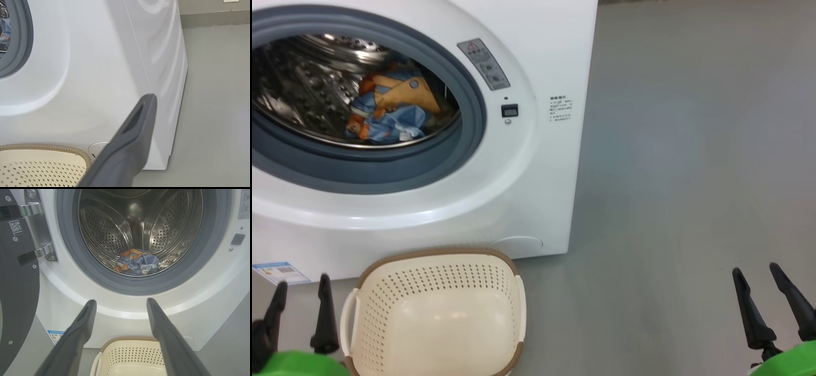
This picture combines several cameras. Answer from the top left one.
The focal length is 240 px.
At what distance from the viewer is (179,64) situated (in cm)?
66.9

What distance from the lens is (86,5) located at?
32.3 centimetres

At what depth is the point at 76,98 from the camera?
46.0cm

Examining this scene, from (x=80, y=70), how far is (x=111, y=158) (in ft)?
1.14

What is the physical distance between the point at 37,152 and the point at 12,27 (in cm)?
28.4

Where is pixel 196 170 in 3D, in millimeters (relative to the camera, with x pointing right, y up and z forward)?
(159, -175, 539)

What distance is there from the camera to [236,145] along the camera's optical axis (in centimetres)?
54.5

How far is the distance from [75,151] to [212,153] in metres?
0.30

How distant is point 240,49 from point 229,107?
13.19 inches

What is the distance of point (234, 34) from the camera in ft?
3.12

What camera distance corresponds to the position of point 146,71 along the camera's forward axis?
437 millimetres

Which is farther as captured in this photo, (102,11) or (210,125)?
(210,125)

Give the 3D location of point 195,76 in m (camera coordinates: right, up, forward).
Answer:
(0.238, 0.056, 0.800)

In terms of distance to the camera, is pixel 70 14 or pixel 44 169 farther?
pixel 44 169

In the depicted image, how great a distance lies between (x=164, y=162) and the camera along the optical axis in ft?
1.76

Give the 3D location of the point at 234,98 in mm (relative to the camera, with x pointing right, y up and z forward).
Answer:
(320, -20, 661)

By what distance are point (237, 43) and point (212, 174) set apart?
1.966 feet

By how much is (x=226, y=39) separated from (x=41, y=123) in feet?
2.48

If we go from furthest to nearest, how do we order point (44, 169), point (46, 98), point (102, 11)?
1. point (44, 169)
2. point (46, 98)
3. point (102, 11)

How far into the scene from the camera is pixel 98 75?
0.40 metres

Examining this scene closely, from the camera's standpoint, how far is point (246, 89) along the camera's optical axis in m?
0.67

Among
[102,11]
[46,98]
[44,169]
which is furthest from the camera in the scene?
[44,169]

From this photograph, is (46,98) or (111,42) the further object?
(46,98)
